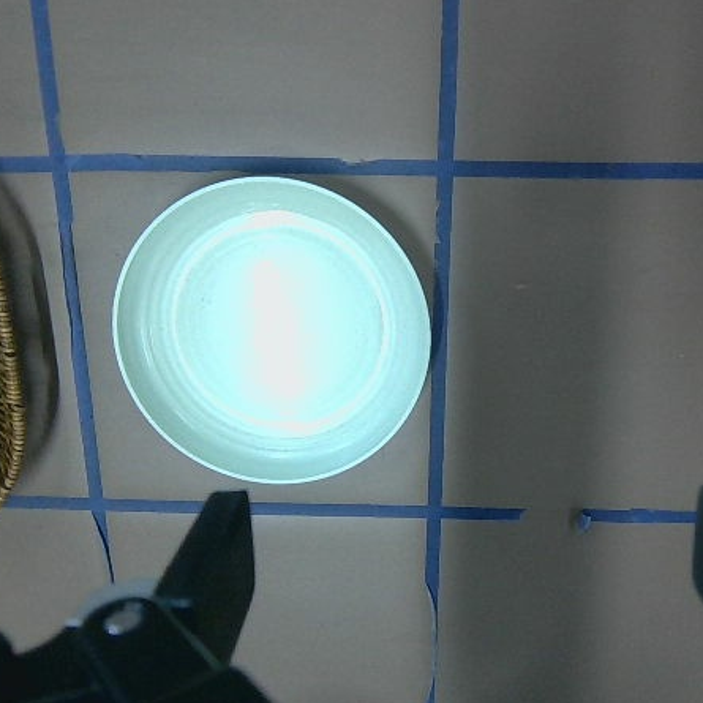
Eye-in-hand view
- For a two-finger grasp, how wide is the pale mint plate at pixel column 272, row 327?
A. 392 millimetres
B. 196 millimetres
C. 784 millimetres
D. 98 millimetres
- B.
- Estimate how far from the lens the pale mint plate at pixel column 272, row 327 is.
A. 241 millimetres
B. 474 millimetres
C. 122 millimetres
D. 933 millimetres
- B.
